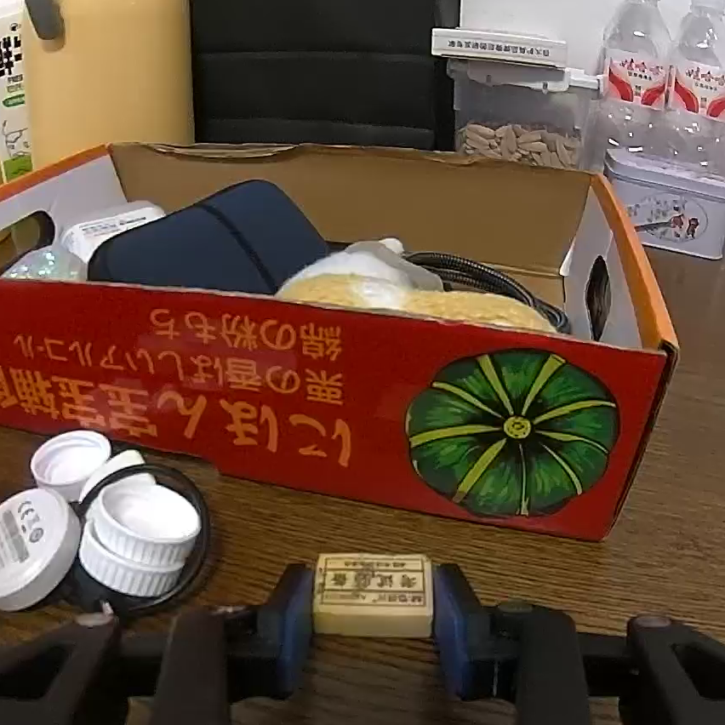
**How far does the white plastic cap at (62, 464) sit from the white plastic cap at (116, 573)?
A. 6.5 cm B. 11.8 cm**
A

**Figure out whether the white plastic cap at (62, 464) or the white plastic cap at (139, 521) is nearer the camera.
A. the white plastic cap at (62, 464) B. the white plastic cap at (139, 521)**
B

